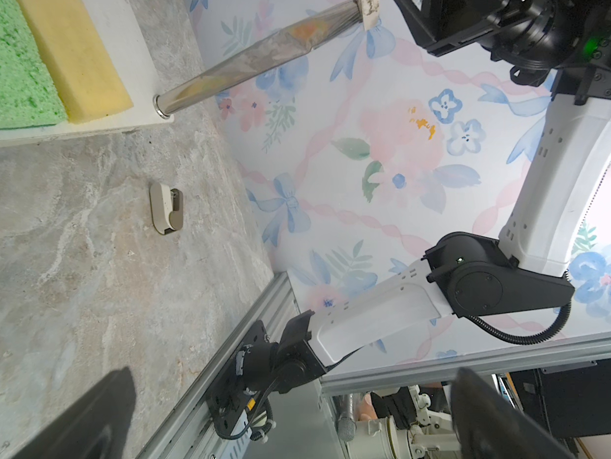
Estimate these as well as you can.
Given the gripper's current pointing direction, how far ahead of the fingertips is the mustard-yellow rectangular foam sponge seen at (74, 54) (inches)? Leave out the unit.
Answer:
10.1
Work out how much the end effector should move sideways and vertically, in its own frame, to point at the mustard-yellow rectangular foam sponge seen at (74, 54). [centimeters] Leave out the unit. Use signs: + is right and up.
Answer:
[-19.6, 5.9]
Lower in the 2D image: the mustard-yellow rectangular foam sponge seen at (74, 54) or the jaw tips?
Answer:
the jaw tips
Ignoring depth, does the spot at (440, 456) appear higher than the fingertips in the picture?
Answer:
no
